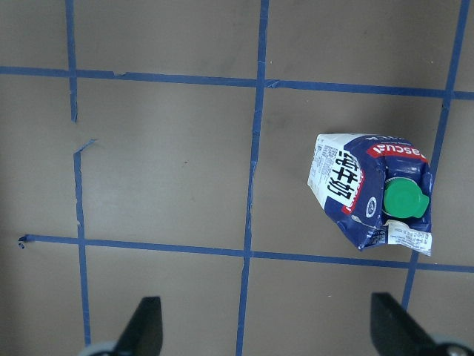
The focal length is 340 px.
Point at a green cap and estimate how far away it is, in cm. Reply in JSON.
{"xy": [405, 202], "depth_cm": 27.0}
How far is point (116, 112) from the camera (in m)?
0.453
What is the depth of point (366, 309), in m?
0.506
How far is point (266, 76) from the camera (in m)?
0.432
